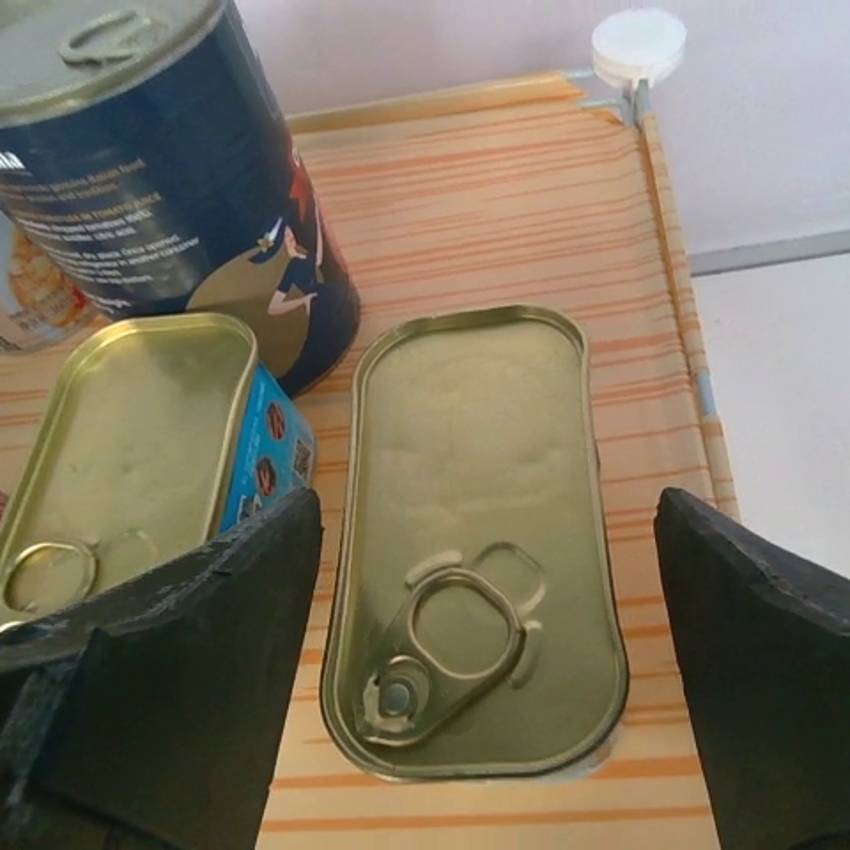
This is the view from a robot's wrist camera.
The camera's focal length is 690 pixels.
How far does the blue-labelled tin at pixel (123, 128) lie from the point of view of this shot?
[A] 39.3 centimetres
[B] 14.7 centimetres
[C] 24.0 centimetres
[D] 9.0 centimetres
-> [B] 14.7 centimetres
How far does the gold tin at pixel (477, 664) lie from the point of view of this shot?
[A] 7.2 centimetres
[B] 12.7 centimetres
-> [B] 12.7 centimetres
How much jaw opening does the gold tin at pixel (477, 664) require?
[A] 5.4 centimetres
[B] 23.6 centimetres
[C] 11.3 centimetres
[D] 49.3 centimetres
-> [A] 5.4 centimetres
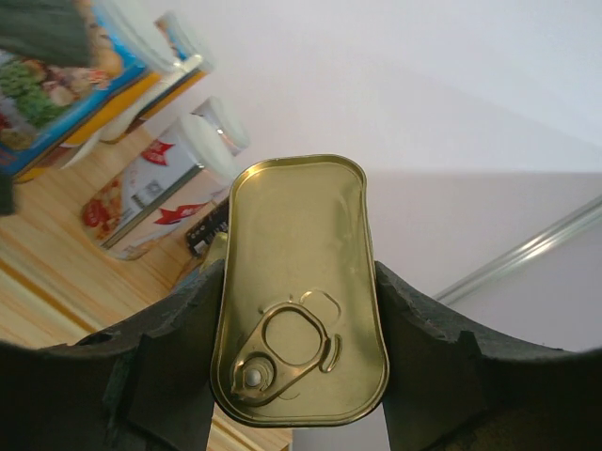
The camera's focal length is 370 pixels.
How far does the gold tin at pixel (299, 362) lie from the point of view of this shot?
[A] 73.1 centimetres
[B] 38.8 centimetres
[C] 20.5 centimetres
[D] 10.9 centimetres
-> [D] 10.9 centimetres
